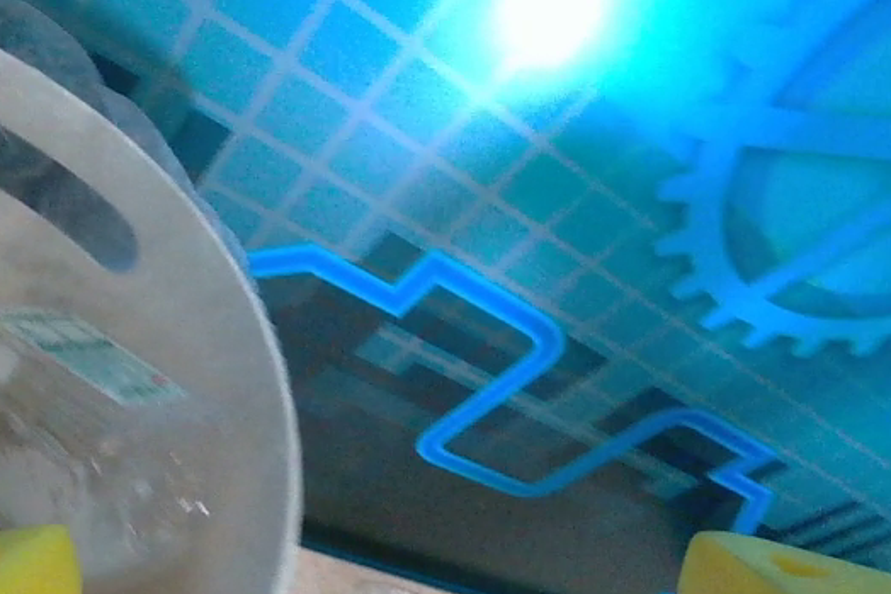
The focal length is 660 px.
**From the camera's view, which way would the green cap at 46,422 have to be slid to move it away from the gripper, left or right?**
left

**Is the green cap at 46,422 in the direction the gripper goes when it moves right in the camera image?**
no

